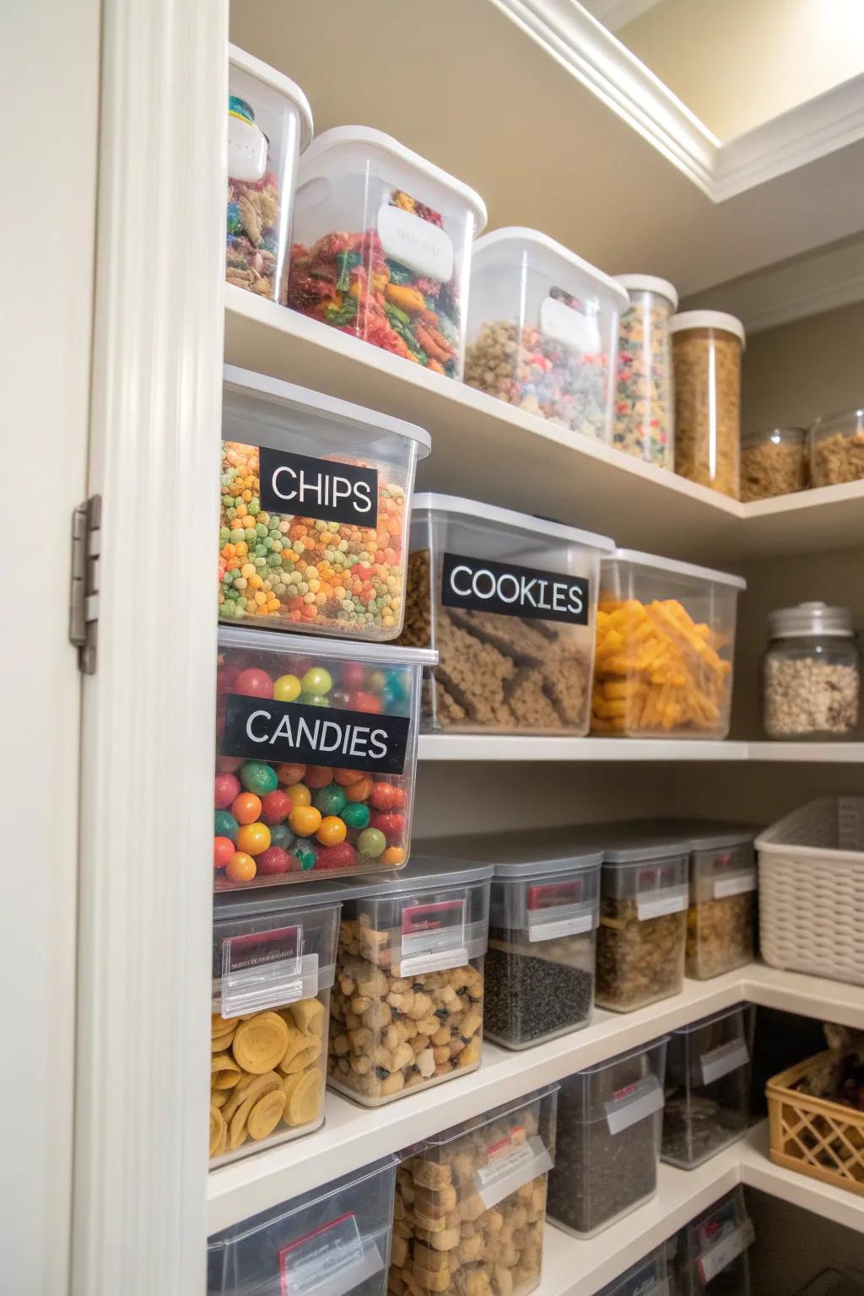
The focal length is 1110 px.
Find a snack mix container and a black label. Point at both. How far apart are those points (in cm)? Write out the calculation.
Snack mix container: pixel (270, 1017), depth ≈ 71.7 cm
Black label: pixel (314, 735), depth ≈ 71.7 cm
Offset in the image plane ≈ 18.4 cm
Depth offset = 71.7 - 71.7 = 0.0 cm
Straight-line distance = √(offset in the image plane² + depth offset²) = √(18.4² + 0.0²) = 18.4 cm
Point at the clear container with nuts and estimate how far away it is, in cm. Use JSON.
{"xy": [408, 980], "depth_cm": 80.6}
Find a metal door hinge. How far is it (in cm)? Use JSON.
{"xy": [86, 580], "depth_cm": 61.7}
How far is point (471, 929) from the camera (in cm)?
84.8
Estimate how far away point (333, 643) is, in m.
0.74
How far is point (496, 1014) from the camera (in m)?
0.90
